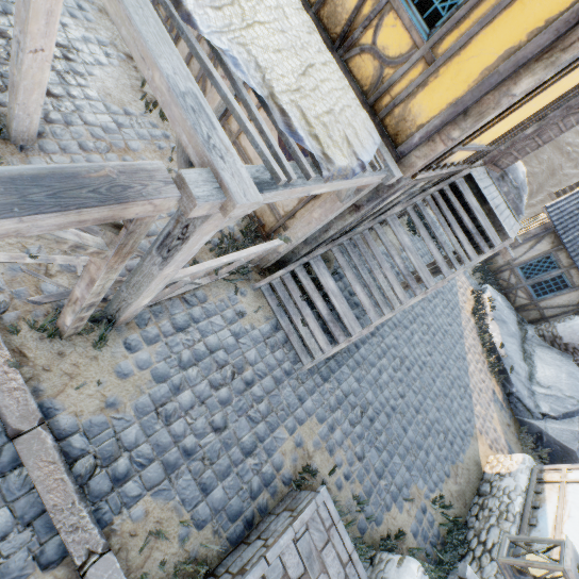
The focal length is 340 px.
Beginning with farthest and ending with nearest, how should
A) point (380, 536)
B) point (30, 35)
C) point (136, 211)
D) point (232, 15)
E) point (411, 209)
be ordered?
point (411, 209)
point (380, 536)
point (30, 35)
point (232, 15)
point (136, 211)

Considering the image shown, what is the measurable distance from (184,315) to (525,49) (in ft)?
17.2

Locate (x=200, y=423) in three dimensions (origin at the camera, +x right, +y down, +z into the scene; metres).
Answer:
(-1.17, 1.78, 4.67)

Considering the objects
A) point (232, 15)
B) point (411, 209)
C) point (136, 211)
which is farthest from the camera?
point (411, 209)

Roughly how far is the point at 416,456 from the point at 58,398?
256 inches

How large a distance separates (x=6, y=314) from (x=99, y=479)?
204 centimetres

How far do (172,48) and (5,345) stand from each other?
3.41 m

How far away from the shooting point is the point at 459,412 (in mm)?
8761

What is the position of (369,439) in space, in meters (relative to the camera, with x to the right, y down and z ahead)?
(1.53, 2.81, 6.45)

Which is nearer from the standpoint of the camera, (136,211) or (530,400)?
(136,211)

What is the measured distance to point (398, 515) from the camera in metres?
6.16

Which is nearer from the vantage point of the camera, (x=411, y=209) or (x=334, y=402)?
(x=334, y=402)

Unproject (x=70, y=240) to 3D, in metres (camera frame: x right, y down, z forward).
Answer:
(-1.31, -0.30, 2.11)

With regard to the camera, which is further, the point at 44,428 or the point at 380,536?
the point at 380,536

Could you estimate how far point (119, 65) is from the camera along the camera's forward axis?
6.21 meters

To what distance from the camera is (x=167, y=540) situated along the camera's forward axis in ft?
13.0

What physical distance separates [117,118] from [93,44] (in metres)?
1.60

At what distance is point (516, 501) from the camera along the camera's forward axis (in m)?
7.04

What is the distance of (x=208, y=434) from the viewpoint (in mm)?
4670

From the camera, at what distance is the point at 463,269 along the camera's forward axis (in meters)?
6.64

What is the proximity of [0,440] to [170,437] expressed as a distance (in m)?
1.64

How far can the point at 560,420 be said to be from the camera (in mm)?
10490

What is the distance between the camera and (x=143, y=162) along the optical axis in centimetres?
203
